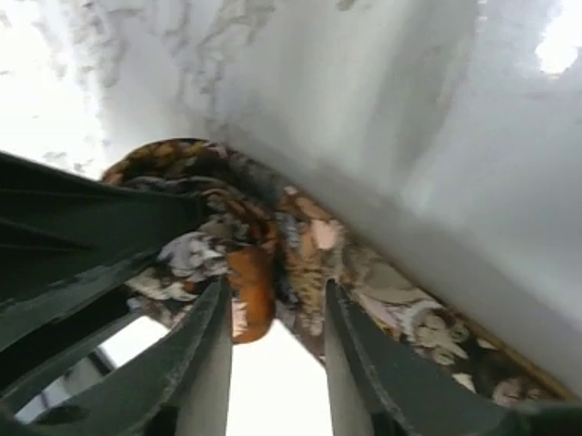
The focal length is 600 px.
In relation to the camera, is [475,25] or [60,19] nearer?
[475,25]

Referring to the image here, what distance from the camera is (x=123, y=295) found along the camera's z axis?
186mm

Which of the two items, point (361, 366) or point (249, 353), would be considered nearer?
point (361, 366)

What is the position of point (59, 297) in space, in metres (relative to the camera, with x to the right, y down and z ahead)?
(-0.062, 0.021, 0.160)

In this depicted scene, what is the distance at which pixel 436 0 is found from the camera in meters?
0.118

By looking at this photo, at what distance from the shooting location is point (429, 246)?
0.484 feet

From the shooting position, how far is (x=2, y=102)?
0.354 metres

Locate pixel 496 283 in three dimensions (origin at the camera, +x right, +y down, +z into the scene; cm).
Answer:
(4.7, 1.5, 13.7)

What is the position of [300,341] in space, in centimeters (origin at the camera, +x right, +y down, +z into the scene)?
(0.3, 4.0, 19.4)

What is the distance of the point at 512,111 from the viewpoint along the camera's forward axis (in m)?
0.116

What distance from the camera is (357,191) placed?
159 millimetres

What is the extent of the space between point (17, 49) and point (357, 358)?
0.275 m

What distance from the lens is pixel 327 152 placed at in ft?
0.528

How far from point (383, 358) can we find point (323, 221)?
0.073 meters

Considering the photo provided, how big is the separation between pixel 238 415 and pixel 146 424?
226 mm

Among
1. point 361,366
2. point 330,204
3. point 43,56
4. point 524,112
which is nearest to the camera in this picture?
point 361,366

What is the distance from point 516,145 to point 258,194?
0.276ft

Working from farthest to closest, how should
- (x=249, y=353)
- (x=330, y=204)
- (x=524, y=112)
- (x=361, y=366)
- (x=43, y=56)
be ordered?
(x=43, y=56), (x=249, y=353), (x=330, y=204), (x=524, y=112), (x=361, y=366)

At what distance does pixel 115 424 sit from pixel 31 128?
1.002ft

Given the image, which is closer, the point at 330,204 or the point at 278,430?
the point at 330,204

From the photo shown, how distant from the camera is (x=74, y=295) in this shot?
0.537 feet

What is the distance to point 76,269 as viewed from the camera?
16.4 centimetres

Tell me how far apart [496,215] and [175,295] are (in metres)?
0.094
